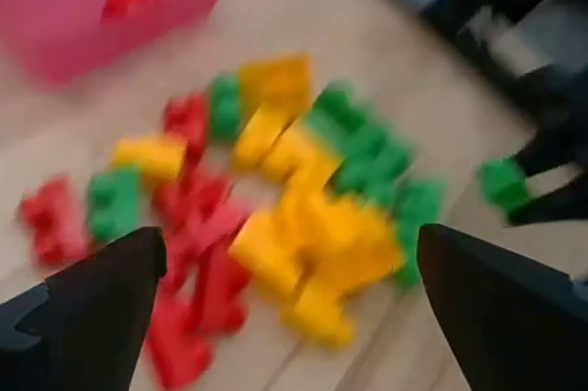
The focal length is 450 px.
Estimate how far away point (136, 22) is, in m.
0.429
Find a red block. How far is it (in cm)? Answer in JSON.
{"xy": [179, 350], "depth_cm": 31.2}
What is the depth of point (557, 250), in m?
0.566
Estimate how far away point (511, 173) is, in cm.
37.2
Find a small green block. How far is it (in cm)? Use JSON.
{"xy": [500, 174], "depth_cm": 37.5}
